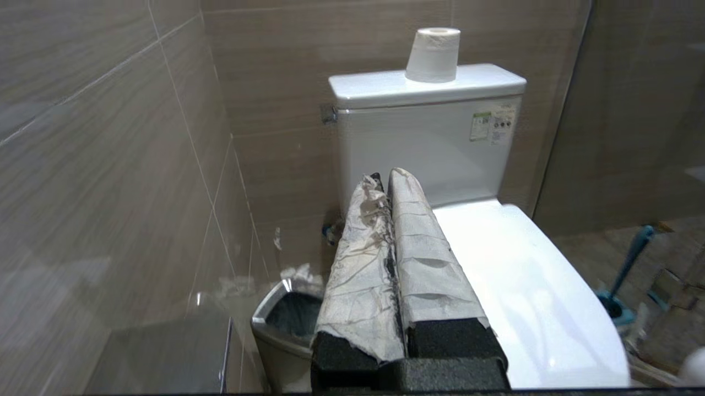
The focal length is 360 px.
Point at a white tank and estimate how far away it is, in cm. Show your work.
Position in the image: (427, 128)
Endpoints: (339, 144), (513, 131)
Span in pixels = √((513 − 339)² + (144 − 131)²) = 174 px
Real span ≈ 42.1 cm
Distance = focal length × real span / span in pixels = 360 × 42.1 / 174 = 87.1 cm
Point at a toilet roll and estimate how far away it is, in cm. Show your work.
Position in the image: (432, 66)
Endpoints: (430, 82), (435, 27)
Span in pixels = √((435 − 430)² + (82 − 27)²) = 55 px
Real span ≈ 11.3 cm
Distance = focal length × real span / span in pixels = 360 × 11.3 / 55 = 74.0 cm
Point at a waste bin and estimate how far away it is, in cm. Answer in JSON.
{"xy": [285, 317], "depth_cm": 93.6}
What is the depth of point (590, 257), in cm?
104.6
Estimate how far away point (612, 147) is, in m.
0.924
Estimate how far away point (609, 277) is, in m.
0.988
